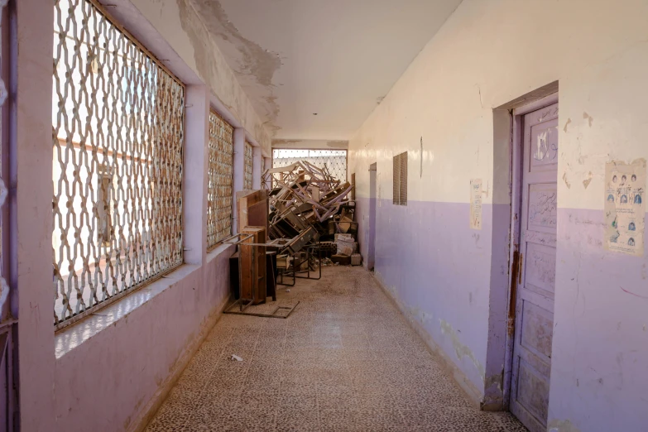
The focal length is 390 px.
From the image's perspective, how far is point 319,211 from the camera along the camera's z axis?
29.9ft

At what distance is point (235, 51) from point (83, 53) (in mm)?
2371

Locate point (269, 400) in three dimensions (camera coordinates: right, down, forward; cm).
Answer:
(-39, 130, 278)

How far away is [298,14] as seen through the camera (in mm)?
3389

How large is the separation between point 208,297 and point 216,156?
6.05ft

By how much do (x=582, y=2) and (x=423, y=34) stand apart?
6.96ft

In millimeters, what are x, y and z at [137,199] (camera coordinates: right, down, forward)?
(-1303, -113, 2752)

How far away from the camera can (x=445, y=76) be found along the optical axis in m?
3.46

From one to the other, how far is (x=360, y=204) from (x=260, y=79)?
4446 millimetres

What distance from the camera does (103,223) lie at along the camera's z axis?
2.27 m

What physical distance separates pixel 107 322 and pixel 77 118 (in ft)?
3.40

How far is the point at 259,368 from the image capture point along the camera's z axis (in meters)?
3.30

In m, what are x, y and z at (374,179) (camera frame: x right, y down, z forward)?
(1.01, -0.73, 7.84)

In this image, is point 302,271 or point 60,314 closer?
point 60,314

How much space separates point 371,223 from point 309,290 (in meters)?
2.27

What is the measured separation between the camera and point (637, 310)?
147 centimetres

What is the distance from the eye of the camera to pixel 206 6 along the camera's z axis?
324 cm

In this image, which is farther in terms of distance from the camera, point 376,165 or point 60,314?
point 376,165

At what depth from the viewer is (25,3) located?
1.34 m

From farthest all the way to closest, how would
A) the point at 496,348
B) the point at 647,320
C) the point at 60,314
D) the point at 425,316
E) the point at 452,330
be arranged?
the point at 425,316 → the point at 452,330 → the point at 496,348 → the point at 60,314 → the point at 647,320

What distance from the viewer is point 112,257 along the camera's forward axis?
8.12 ft

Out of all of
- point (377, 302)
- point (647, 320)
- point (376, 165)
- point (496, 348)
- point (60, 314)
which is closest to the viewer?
point (647, 320)

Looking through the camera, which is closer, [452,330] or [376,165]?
[452,330]
